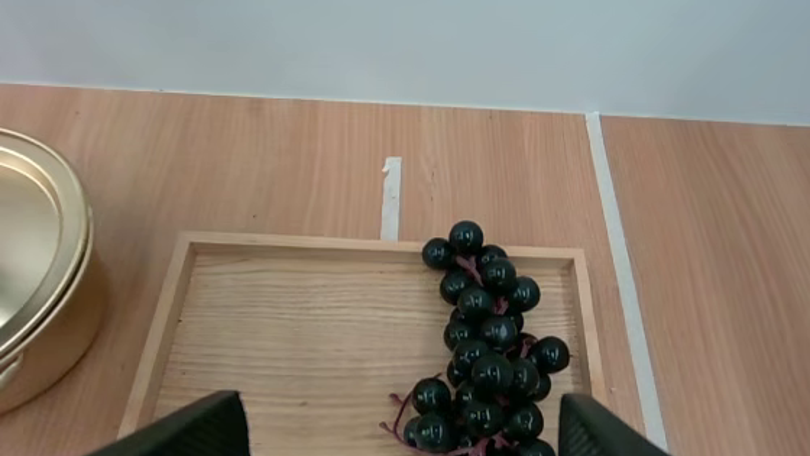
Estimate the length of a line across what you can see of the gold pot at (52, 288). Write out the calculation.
Physical span: about 12.8 cm
Edges: (52, 151), (52, 382)
Span in the image = 382 - 151 = 231 px
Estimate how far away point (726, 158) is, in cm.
46.2
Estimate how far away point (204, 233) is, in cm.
35.3
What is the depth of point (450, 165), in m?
0.431
